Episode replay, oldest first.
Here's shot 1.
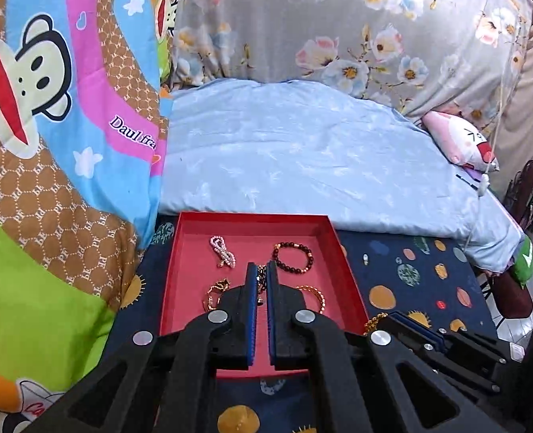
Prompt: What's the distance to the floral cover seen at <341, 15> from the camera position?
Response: 71.3 cm.

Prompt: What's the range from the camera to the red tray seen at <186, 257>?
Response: 35.4 cm.

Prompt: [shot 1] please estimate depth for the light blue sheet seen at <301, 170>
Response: 52.2 cm.

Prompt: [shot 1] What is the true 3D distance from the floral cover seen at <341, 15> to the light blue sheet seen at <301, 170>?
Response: 77.7 cm.

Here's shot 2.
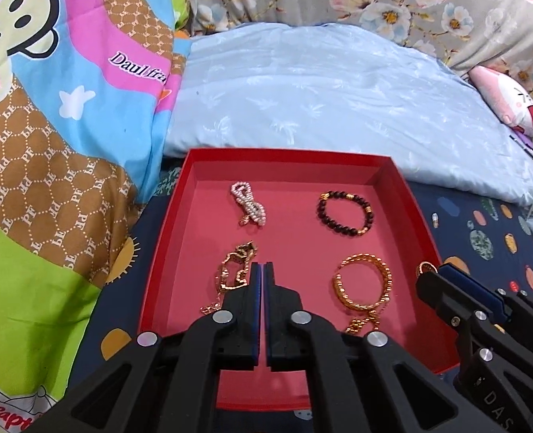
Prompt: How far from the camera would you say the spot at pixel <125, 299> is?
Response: 19.3 cm.

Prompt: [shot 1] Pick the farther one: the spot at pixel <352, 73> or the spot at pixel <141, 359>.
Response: The spot at pixel <352, 73>.

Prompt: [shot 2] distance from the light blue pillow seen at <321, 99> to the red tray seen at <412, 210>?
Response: 25.1 cm.

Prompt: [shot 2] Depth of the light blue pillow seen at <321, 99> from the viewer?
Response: 37.1 cm.

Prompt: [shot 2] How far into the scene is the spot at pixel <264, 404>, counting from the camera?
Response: 14.6 cm.

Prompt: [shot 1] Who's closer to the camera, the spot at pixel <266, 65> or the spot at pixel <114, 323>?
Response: The spot at pixel <114, 323>.

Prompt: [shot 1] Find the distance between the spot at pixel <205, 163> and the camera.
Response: 47.6 cm.

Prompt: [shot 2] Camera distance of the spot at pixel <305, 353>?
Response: 6.8 cm.

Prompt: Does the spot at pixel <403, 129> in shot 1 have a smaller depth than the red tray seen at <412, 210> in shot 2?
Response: No.

